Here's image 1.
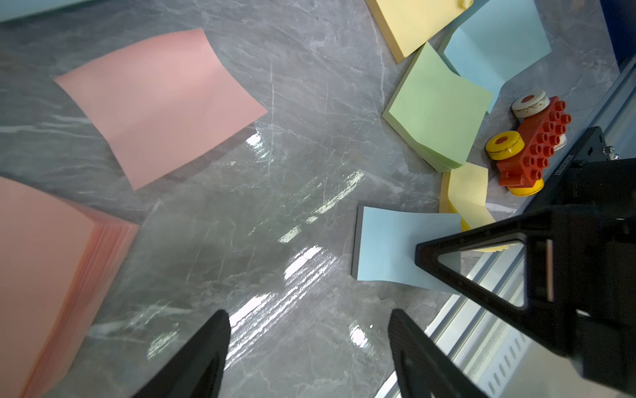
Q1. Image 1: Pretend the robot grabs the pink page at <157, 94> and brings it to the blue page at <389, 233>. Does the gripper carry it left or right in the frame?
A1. right

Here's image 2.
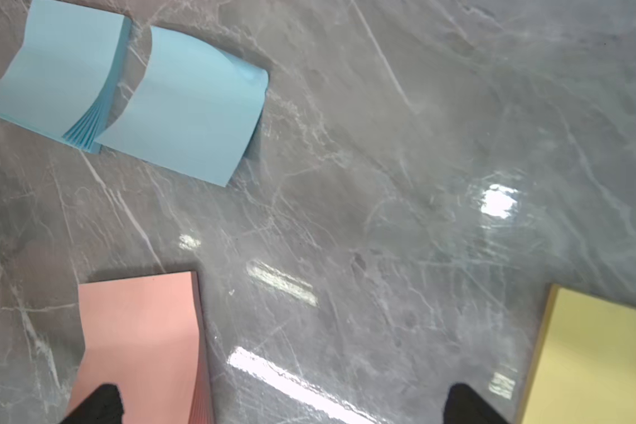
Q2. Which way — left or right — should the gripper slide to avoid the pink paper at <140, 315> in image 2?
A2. right

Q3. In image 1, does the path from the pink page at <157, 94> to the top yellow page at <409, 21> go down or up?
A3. up

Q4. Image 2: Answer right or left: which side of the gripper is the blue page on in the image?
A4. left

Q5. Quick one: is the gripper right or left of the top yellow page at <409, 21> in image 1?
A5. left

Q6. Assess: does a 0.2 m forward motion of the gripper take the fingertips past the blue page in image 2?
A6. yes

